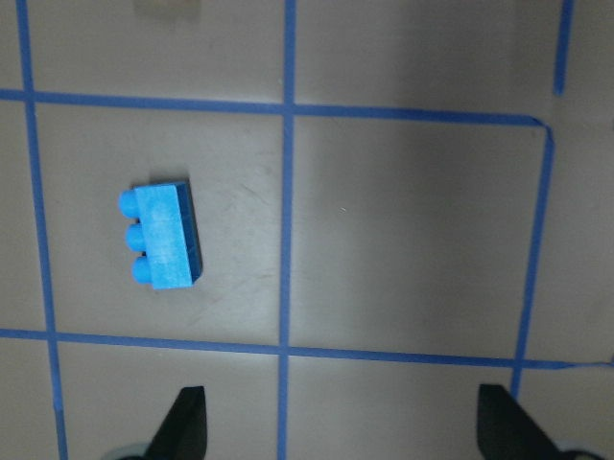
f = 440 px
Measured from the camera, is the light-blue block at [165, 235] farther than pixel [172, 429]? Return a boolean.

true

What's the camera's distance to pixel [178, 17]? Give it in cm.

roughly 39.1 cm

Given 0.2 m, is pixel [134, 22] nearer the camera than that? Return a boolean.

false

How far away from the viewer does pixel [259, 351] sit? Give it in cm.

roughly 46.1 cm

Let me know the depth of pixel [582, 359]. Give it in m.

roughly 0.454 m

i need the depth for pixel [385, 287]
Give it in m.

roughly 0.442 m

